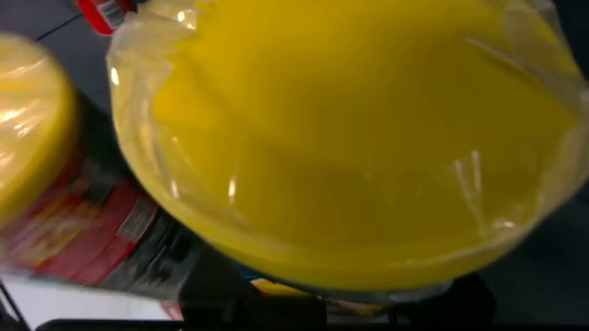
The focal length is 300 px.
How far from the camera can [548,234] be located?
25.2cm

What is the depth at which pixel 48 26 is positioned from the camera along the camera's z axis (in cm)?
44.0

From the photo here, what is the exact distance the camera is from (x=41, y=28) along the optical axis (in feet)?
1.435

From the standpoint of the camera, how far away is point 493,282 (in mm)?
236

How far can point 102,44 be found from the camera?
409 millimetres

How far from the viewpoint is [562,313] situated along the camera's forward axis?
224 millimetres

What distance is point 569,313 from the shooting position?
224mm
